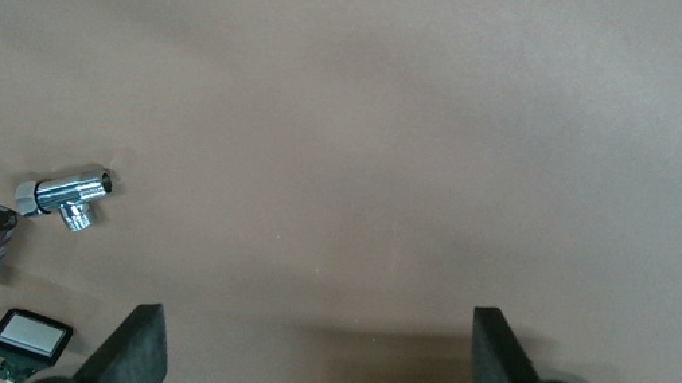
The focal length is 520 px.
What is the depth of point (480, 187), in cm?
39.4
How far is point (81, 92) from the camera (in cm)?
34.4
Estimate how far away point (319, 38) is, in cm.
34.3
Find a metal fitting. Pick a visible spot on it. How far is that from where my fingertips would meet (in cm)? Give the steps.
Where the fingertips would meet: at (318, 335), depth ≈ 16.4 cm
Metal fitting: at (70, 194), depth ≈ 35.0 cm
Forward = object depth - fingertip depth = 35.0 - 16.4 = 18.6 cm
Right of the fingertips ≈ -17.9 cm
Down from the fingertips ≈ -2.5 cm
Total distance = √(forward² + right² + down²) = √(18.6² + (-17.9)² + (-2.5)²) = 25.9 cm
